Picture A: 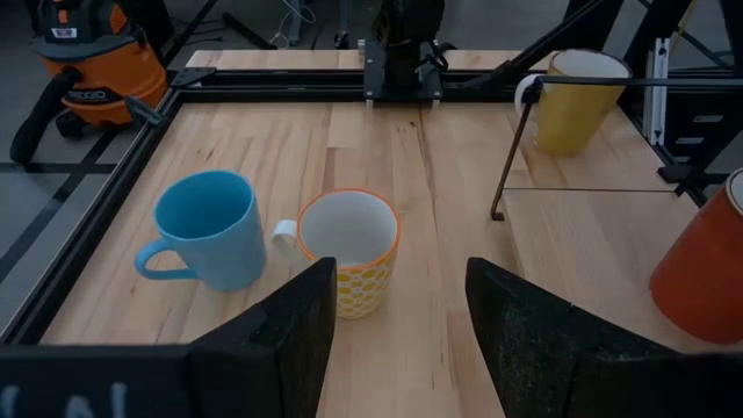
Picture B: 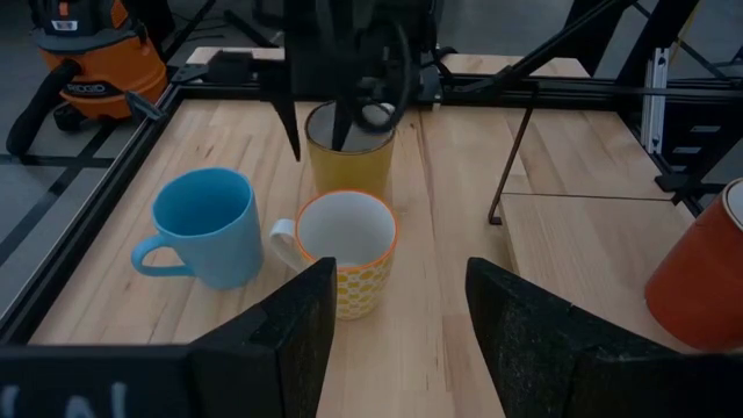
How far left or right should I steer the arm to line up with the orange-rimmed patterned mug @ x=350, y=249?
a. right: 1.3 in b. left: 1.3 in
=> b.
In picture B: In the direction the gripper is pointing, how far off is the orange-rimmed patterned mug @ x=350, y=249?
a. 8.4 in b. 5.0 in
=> a.
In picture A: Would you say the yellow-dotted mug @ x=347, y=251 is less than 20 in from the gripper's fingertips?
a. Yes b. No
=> a.
